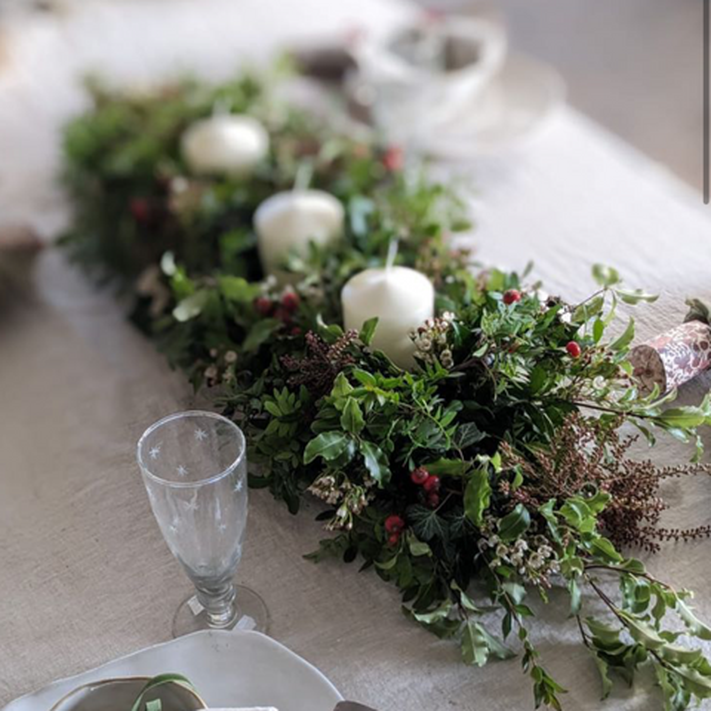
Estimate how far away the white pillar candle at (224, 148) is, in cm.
99.8
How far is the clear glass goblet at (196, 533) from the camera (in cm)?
54.7
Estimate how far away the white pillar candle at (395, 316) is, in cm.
66.8
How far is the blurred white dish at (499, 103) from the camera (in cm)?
110.1
